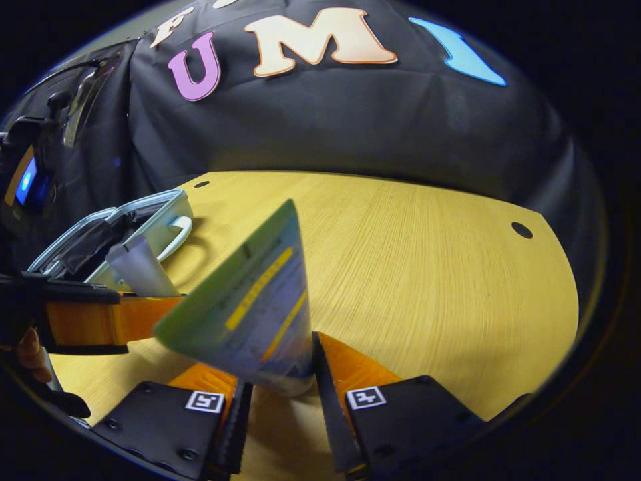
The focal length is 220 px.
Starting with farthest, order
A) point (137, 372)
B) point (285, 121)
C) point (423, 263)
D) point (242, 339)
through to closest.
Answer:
point (285, 121)
point (423, 263)
point (137, 372)
point (242, 339)

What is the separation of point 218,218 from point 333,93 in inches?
16.10

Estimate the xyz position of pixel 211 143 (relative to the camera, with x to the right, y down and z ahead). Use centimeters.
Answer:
(-33.1, -36.0, 55.7)

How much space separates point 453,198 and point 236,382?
0.47 m

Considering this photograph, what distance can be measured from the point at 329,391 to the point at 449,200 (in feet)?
1.41

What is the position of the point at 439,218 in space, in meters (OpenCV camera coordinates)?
(0.203, -0.043, 0.318)

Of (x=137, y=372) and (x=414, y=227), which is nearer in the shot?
(x=137, y=372)

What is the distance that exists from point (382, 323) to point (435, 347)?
59mm

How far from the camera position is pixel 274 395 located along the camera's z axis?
11.9 cm

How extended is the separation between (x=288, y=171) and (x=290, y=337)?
0.55 meters

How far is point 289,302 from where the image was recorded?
7.5cm

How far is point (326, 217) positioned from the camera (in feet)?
1.11

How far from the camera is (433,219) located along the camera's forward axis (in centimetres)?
31.6

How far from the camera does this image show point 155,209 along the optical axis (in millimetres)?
338

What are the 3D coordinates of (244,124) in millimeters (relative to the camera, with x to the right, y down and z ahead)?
(-194, -373, 490)

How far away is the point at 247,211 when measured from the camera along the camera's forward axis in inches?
14.89

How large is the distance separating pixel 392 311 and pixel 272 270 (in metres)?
0.16

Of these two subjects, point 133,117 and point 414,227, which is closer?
point 414,227

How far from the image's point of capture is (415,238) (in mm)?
279

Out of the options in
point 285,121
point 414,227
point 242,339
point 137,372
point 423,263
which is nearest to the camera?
point 242,339

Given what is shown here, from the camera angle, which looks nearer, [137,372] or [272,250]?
[272,250]

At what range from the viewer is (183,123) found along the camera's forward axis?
51.7cm

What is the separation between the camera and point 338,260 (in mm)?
252
